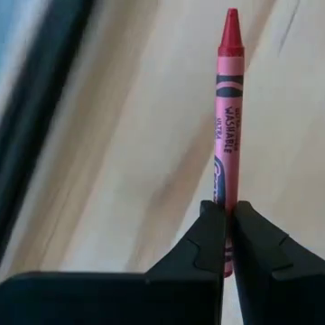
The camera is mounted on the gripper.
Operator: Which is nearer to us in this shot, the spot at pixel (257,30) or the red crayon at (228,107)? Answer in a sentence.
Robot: Weighing the spot at pixel (257,30) against the red crayon at (228,107) for camera distance, the nearer is the red crayon at (228,107).
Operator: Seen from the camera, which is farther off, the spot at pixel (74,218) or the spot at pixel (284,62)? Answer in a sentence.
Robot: Of the spot at pixel (74,218) and the spot at pixel (284,62), the more distant from the viewpoint is the spot at pixel (74,218).
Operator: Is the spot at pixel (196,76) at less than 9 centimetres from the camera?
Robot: No.
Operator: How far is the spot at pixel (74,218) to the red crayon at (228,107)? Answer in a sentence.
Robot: The estimated distance from the red crayon at (228,107) to the spot at pixel (74,218) is 13.3 centimetres.
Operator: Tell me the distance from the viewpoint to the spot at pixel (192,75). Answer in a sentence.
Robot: The distance between the lens and the spot at pixel (192,75) is 16.9 centimetres.
